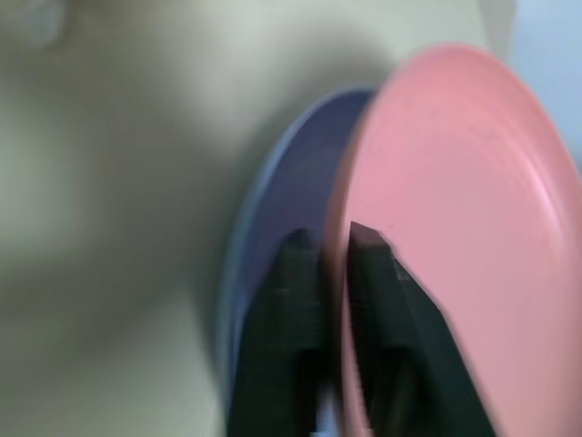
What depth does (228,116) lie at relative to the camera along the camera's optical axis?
0.144 m

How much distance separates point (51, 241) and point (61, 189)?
0.048 feet

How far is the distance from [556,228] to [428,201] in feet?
0.374

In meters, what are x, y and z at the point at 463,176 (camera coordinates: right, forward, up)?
(0.081, 0.164, 0.020)

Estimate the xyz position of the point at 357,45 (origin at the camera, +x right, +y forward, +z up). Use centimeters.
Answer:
(4.4, 22.2, 10.8)

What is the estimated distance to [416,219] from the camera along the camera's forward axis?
138 millimetres

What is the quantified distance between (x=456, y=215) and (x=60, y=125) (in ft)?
0.505

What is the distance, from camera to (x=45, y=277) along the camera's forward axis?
0.318 feet

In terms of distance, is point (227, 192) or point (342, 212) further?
point (227, 192)

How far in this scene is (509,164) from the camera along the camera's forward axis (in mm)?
185

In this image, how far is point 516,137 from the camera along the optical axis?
0.183 metres

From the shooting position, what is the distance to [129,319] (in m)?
0.112

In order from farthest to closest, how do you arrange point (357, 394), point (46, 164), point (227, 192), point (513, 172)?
point (513, 172), point (227, 192), point (46, 164), point (357, 394)

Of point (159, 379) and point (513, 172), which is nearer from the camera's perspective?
point (159, 379)

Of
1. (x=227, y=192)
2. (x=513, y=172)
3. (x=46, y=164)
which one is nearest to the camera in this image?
(x=46, y=164)

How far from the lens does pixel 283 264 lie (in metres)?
0.073

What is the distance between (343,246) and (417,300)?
0.82 inches

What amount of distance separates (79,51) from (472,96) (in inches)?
6.09

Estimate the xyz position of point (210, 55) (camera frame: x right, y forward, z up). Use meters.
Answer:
(-0.030, 0.140, 0.064)

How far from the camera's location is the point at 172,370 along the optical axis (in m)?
0.119

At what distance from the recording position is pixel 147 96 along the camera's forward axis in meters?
0.120

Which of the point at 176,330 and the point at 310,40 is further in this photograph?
the point at 310,40

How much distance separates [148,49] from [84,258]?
0.237ft
